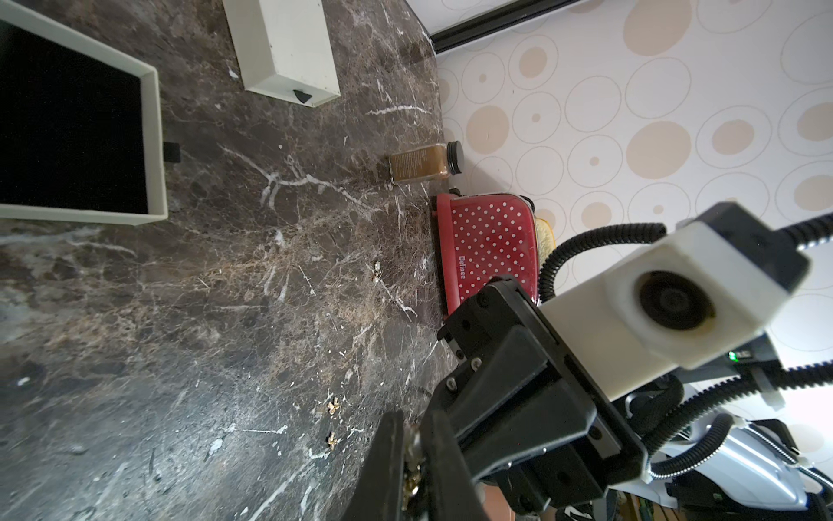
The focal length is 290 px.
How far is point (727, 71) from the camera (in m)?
0.54
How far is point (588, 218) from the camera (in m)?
0.67
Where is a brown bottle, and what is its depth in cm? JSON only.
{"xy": [435, 161], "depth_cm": 41.0}
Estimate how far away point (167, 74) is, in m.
0.18
